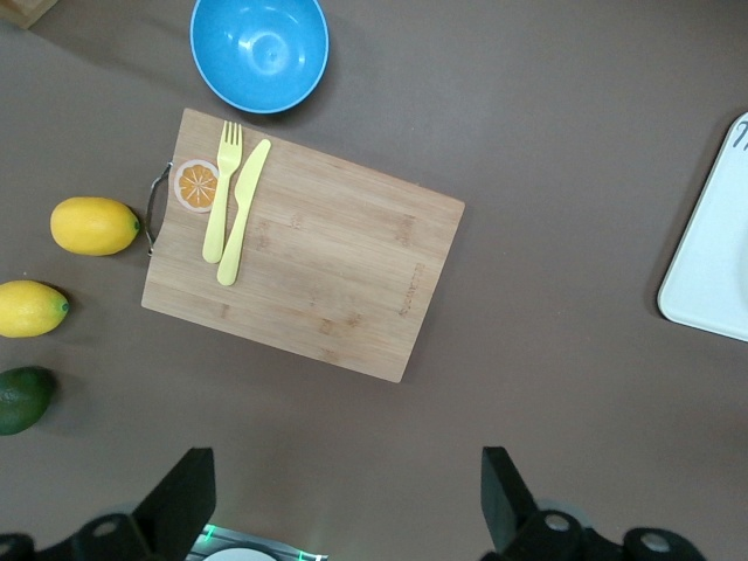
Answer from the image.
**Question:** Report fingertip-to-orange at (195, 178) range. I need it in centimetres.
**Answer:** 42.6cm

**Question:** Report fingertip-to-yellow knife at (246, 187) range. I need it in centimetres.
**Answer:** 40.5cm

